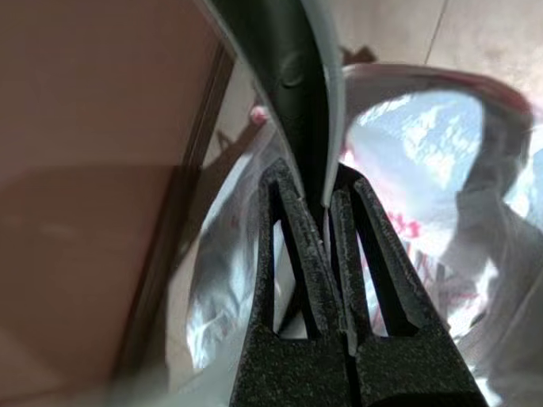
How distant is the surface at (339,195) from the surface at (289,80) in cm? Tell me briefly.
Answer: About 2.9 cm apart.
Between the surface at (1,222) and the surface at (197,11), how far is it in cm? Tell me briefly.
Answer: It comes to 39.6 cm.
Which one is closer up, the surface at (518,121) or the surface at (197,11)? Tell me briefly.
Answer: The surface at (518,121) is nearer.
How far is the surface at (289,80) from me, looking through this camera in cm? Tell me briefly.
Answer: 9.9 cm.
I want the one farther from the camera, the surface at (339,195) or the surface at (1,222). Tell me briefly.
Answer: The surface at (1,222) is further away.
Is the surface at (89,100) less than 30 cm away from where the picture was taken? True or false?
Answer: False.
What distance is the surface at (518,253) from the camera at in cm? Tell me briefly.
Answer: The surface at (518,253) sits about 23.5 cm away.
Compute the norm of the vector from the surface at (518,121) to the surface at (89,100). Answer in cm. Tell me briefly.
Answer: Looks like 56.9 cm.
